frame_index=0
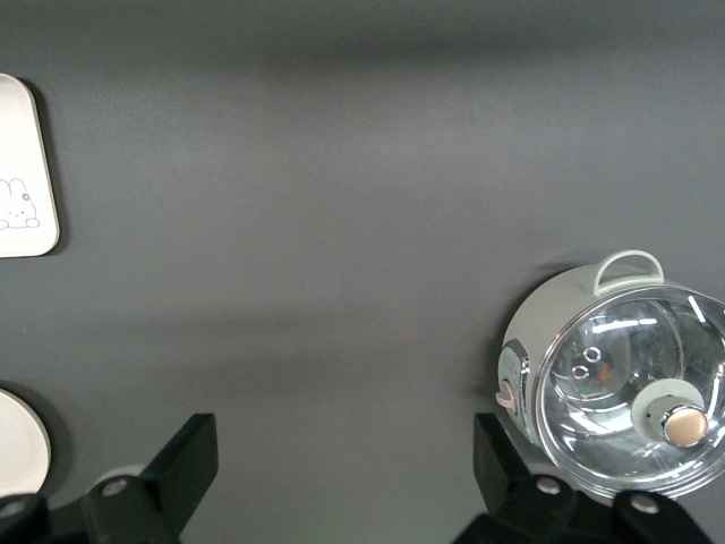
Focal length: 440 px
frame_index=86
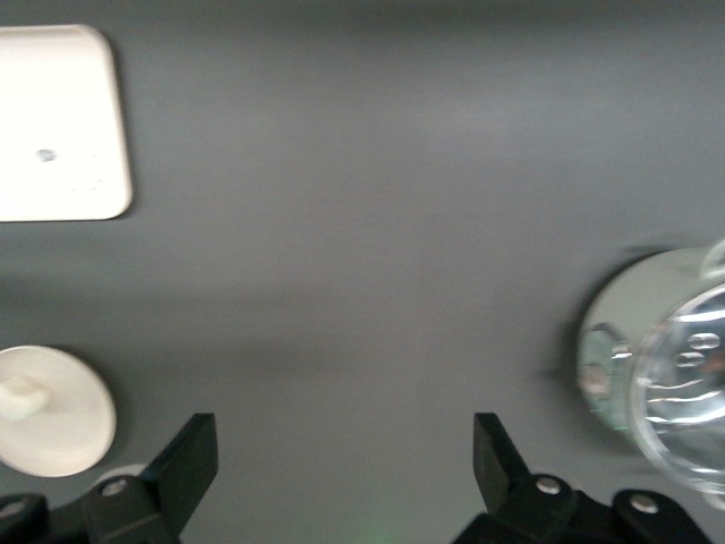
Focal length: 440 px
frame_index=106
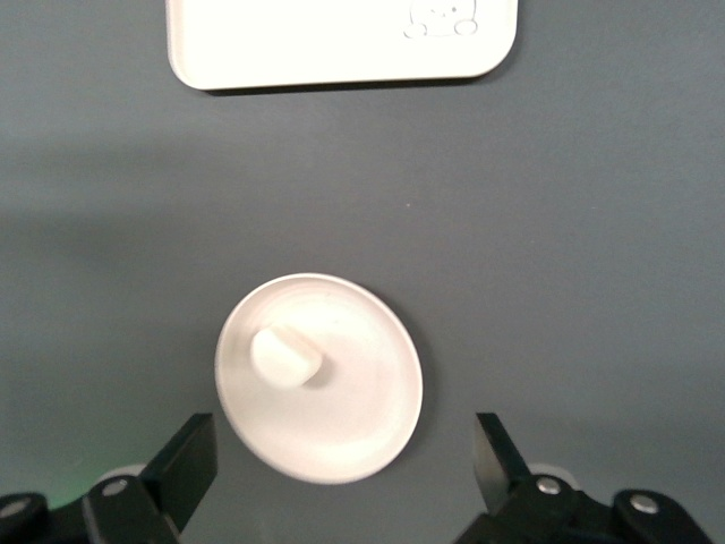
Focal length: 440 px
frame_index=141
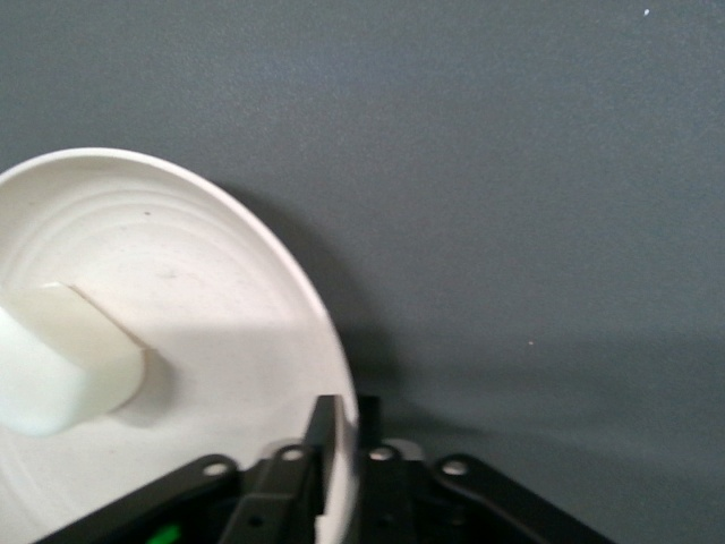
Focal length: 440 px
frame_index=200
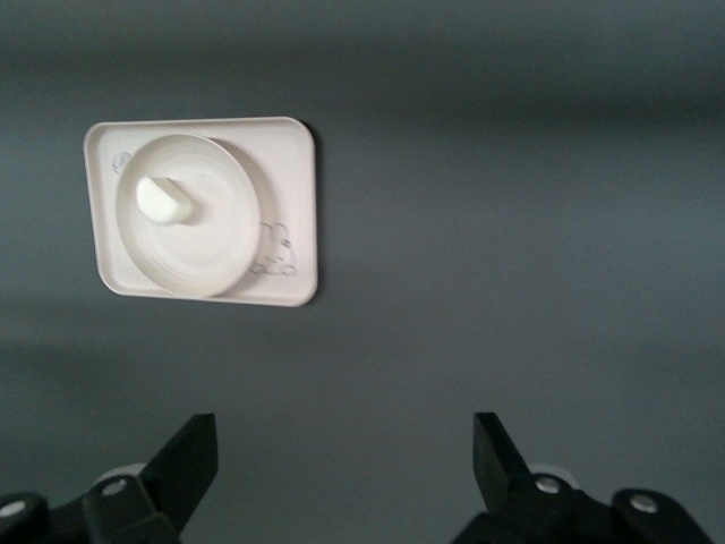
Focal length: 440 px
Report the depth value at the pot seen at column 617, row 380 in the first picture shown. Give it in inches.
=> 21.0 in
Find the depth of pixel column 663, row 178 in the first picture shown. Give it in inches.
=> 21.2 in
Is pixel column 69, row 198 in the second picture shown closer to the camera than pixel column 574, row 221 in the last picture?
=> No
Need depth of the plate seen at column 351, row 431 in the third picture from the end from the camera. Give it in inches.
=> 16.5 in
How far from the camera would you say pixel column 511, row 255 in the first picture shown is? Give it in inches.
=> 22.1 in
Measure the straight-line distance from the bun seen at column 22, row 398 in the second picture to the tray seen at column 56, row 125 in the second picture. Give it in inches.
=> 14.2 in
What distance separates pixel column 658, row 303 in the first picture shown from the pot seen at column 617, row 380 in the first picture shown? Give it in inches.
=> 4.2 in
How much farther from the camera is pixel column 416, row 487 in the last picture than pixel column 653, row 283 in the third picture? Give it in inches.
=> 8.2 in
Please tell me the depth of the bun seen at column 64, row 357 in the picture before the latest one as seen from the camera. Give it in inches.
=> 5.9 in
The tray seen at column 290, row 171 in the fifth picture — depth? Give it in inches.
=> 19.9 in
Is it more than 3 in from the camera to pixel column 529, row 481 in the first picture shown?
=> Yes
